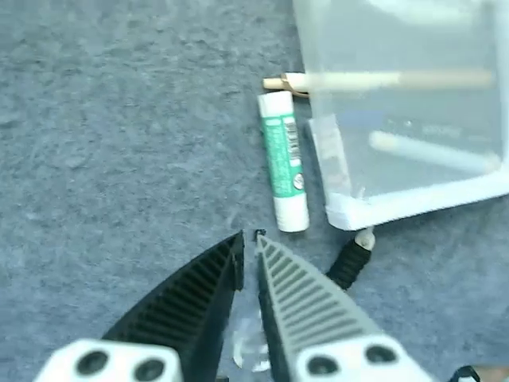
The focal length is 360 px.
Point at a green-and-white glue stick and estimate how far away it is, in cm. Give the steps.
Location: (284, 163)
Edges: (274, 92), (294, 232)
Apparent span = sqrt((294 - 274)^2 + (232 - 92)^2) = 141 px
Real span: about 8.3 cm
Depth = focal length * real span / apparent span = 360 * 8.3 / 141 = 21.2 cm
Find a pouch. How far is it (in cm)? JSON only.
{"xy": [413, 119], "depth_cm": 22.4}
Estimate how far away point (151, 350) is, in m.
0.07
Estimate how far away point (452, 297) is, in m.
0.25
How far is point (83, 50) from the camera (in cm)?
21.3
